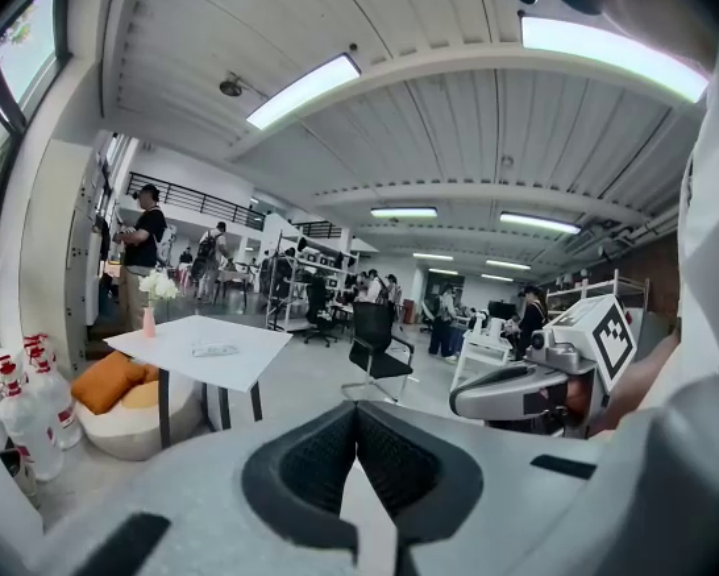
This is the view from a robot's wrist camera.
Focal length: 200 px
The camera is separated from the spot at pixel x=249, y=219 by 7.06 m.
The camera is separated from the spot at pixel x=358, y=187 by 3.48 m.
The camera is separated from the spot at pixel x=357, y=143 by 2.24 m.
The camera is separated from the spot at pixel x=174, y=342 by 0.66 m.
